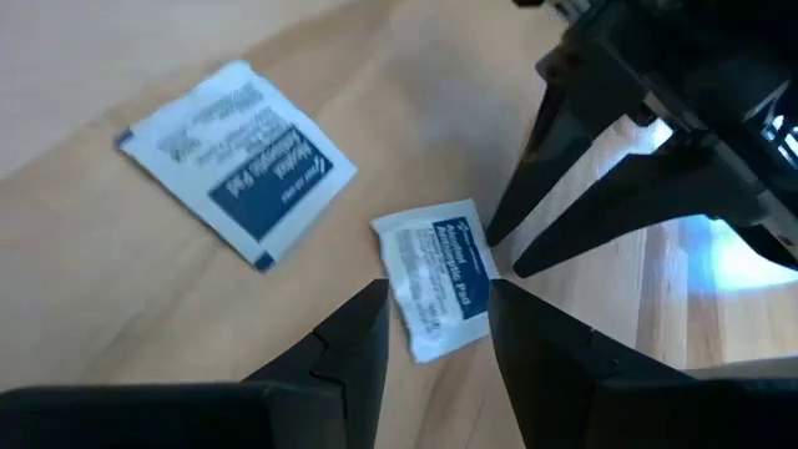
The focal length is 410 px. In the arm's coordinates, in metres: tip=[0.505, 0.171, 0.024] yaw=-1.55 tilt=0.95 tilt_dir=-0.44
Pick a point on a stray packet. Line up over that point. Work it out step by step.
Stray packet: at (442, 270)
Spot straight below the gripper: (392, 316)
Gap right in the image ≈ 0.019 m
Gap up in the image ≈ 0.020 m
Image right, in the arm's axes = (cos(yaw), sin(yaw)) = (cos(-1.55), sin(-1.55)) = (0.021, -1.000)
Image up, in the arm's axes = (-sin(yaw), cos(yaw)) = (1.000, 0.021)
Move = gap right * image right + gap up * image up = 0.019 * (0.021, -1.000) + 0.020 * (1.000, 0.021) = (0.020, -0.019) m
Goal = tip + move = (0.505, 0.171) + (0.020, -0.019) = (0.525, 0.152) m
Distance to move = sqrt(0.020^2 + (-0.019)^2) = 0.028 m
Lined up already (within 0.02 m)? 0.028 >= 0.02, so no
